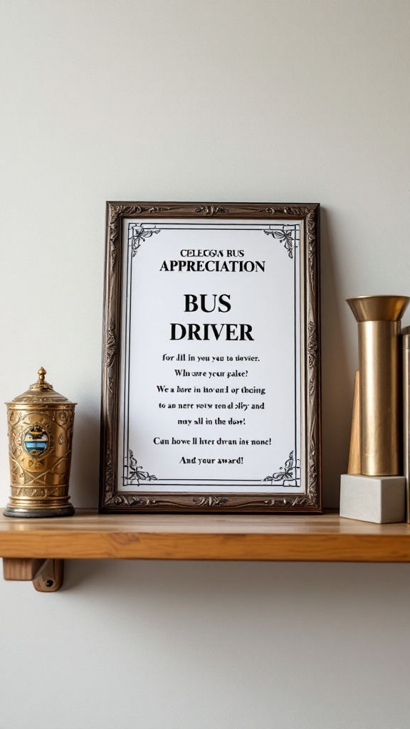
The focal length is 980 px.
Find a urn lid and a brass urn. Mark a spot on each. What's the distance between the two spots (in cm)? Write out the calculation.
Urn lid: at (40, 393), depth ≈ 112.8 cm
Brass urn: at (39, 452), depth ≈ 110.8 cm
Offset in the image plane ≈ 6.6 cm
Depth offset = 112.8 − 110.8 = 2.0 cm
Straight-line distance = √(offset in the image plane² + depth offset²) = √(6.6² + 2.0²) = 6.9 cm
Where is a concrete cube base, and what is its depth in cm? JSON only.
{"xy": [373, 497], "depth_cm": 107.6}
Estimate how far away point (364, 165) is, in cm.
123.2
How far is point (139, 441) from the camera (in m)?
1.174
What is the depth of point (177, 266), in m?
1.202
